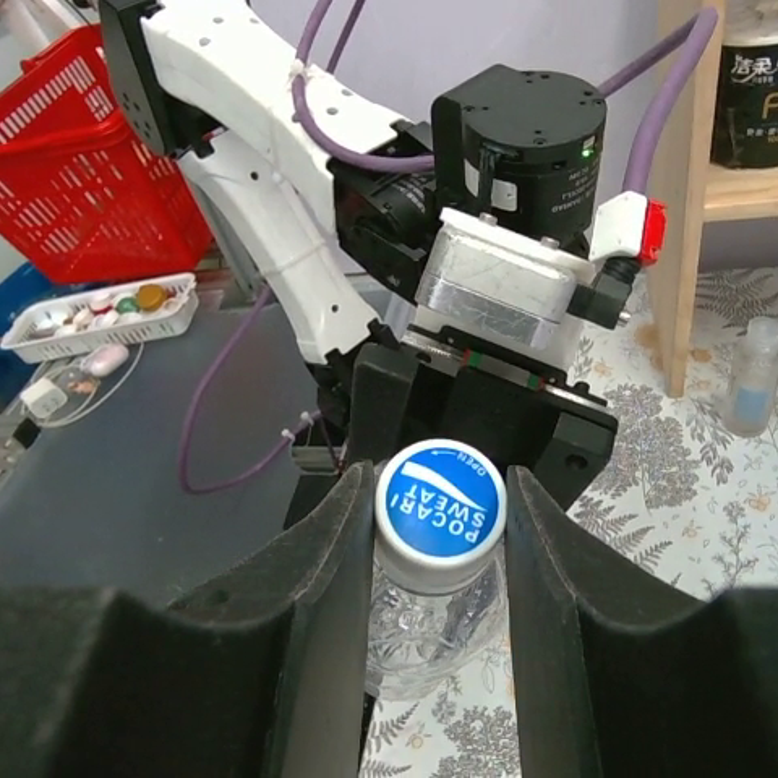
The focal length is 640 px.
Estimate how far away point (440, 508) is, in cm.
13.2
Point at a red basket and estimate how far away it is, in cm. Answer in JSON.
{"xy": [49, 162], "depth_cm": 83.5}
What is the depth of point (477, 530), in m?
0.13
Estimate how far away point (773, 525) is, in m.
0.52
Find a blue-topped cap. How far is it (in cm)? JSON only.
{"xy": [441, 490], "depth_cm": 13.4}
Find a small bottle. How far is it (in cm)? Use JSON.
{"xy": [759, 360], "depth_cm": 53.0}
